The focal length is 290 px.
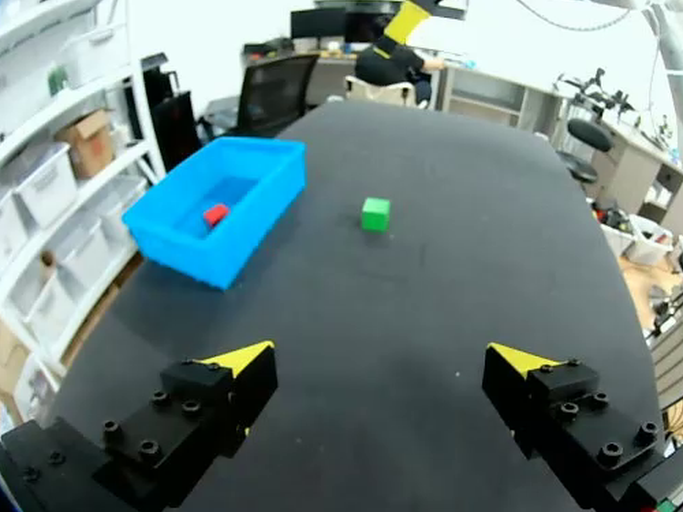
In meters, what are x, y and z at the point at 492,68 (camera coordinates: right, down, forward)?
(1.327, -1.718, 1.956)

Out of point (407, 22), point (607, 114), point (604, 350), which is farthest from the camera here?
point (607, 114)

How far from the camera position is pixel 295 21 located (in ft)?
7.571

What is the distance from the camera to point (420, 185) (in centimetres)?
44.4

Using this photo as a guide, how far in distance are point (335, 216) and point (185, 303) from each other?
22.2 cm

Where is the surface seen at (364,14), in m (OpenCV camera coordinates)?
(0.129, -2.378, 2.106)

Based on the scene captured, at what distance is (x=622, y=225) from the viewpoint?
46.93 inches

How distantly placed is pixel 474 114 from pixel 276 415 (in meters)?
2.943

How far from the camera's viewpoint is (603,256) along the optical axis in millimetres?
314

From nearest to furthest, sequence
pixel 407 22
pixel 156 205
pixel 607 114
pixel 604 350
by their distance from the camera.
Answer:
1. pixel 407 22
2. pixel 604 350
3. pixel 156 205
4. pixel 607 114

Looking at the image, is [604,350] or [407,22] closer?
[407,22]

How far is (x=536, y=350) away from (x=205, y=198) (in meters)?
0.489

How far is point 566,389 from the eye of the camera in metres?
0.055

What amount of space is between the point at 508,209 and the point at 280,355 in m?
0.389

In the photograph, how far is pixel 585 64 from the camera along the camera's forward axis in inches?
64.33

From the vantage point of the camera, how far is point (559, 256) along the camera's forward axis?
1.051 ft

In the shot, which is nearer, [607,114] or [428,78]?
[607,114]

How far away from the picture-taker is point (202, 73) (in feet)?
5.468

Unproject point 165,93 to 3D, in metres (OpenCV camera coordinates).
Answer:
(-1.095, -0.934, 1.291)

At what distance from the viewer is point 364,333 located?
25.7cm

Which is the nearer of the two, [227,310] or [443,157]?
[227,310]

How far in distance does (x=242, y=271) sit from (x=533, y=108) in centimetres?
303.3

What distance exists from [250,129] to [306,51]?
2.149 m
